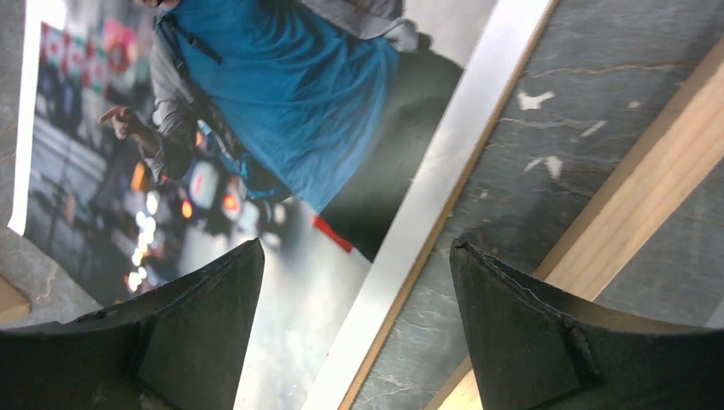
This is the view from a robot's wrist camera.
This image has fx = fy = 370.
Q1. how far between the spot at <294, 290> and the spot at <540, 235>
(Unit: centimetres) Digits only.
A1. 11.8

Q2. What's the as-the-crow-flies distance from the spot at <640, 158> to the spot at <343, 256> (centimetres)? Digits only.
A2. 11.9

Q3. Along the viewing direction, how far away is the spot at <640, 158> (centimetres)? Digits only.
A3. 11.7

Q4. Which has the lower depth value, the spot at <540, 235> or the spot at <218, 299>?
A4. spot at <218, 299>

